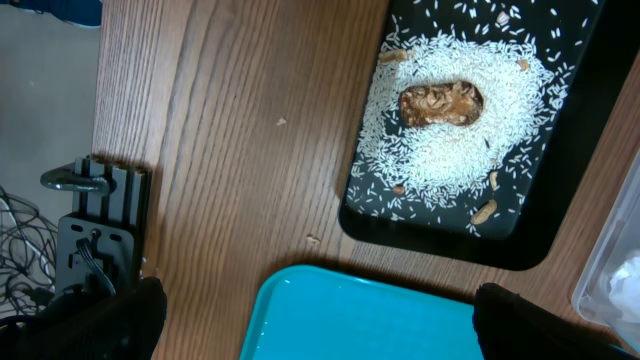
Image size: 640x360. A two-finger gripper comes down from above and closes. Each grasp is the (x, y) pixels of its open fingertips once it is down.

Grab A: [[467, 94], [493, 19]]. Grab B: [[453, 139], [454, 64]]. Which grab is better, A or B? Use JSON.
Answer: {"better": "B", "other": "finger_hits_object"}

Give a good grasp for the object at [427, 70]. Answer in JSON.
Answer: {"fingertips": [[390, 110], [486, 101]]}

